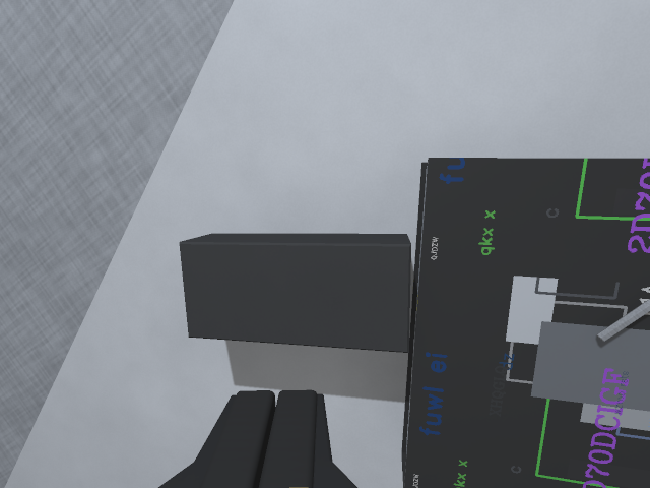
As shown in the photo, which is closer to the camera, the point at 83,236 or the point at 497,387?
the point at 497,387

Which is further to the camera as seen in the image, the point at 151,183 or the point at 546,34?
the point at 151,183

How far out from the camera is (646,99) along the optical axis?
0.119 m

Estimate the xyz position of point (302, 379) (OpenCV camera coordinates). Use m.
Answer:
(-0.012, 0.070, 0.166)

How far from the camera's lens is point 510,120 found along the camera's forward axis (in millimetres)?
129

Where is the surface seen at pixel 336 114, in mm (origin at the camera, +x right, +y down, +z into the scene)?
(5, -57, 141)

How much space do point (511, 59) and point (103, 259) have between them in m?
0.219

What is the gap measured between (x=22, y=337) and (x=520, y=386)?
0.274 m

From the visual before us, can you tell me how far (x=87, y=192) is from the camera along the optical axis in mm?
174

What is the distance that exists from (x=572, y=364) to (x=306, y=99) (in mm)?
148

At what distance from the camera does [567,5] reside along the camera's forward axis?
119 millimetres

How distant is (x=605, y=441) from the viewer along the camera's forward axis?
0.120 metres

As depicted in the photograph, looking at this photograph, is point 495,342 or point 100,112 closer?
point 495,342

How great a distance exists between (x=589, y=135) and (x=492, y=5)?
2.46 inches

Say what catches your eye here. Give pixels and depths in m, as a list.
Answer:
- box (300, 289): 0.127 m

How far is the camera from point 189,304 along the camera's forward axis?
13.8cm

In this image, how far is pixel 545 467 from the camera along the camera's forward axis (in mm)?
126

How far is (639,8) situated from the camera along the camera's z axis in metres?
0.115
